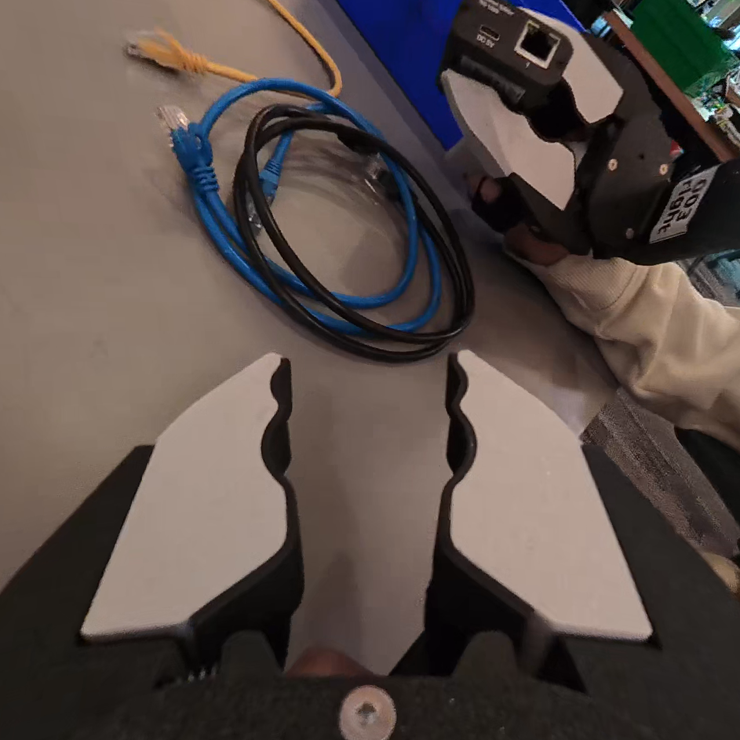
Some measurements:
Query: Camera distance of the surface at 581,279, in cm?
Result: I'd estimate 33.4 cm.
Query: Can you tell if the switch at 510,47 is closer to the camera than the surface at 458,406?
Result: no
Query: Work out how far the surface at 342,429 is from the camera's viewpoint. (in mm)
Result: Approximately 209 mm.
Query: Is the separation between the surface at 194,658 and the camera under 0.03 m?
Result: no
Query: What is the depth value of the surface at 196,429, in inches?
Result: Roughly 3.8 in from the viewpoint.
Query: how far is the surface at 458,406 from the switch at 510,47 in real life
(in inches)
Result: Estimated: 7.2 in.
